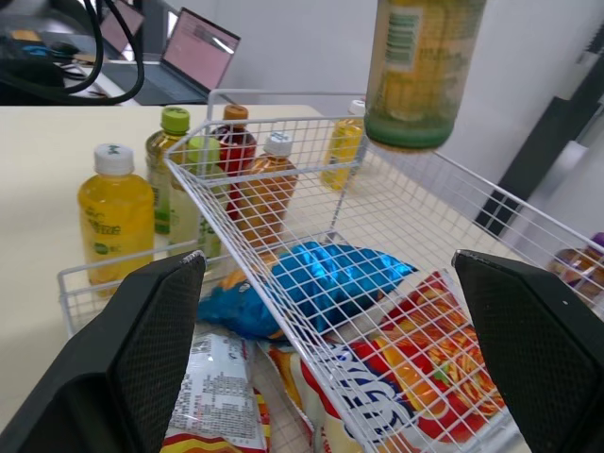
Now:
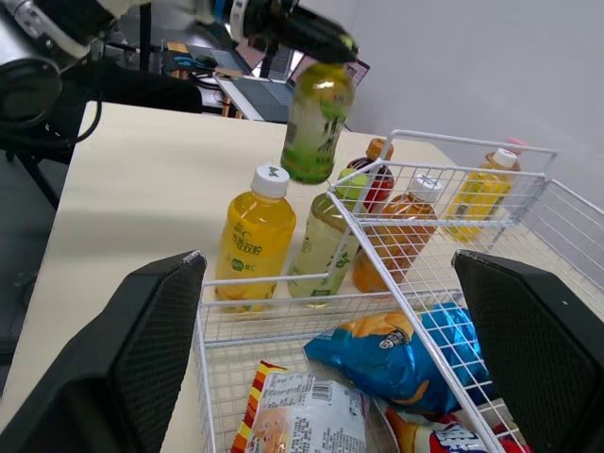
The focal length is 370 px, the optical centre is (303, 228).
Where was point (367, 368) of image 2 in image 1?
[237, 314]
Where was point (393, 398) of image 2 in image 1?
[267, 335]
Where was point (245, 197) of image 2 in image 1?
[93, 180]
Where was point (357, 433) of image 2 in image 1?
[237, 373]
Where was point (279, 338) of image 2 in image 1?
hidden
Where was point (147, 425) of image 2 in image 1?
on the gripper
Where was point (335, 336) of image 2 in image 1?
[213, 295]
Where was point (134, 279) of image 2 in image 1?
on the gripper
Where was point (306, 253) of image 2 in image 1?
[175, 225]
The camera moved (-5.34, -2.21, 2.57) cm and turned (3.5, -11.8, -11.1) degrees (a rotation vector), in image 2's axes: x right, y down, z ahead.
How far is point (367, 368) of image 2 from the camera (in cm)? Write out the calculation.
Match in image 1: (237, 314)
Lens distortion: small
Corrected for the turn = (237, 314) rotated by (-3.5, 11.8, 11.1) degrees = (296, 329)
Shift in x = 296 - 367 = -71 px
Pixels from centre = 296 - 303 = -7 px
Depth = (focal length · move right - pixels from centre · move ahead) / shift = (370 · (-5.34) - (-7) · 2.57) / (-71) = (-1975.8 - (-17.99)) / (-71) = -1957.81 / (-71) = 27.6 cm
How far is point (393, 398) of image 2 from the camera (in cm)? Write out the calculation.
Match in image 1: (267, 335)
Lens distortion: small
Corrected for the turn = (267, 335) rotated by (-3.5, 11.8, 11.1) degrees = (321, 358)
Shift in x = 321 - 393 = -72 px
Pixels from centre = 321 - 303 = 18 px
Depth = (focal length · move right - pixels from centre · move ahead) / shift = (370 · (-5.34) - 18 · 2.57) / (-72) = (-1975.8 - 46.26) / (-72) = -2022.06 / (-72) = 28.1 cm
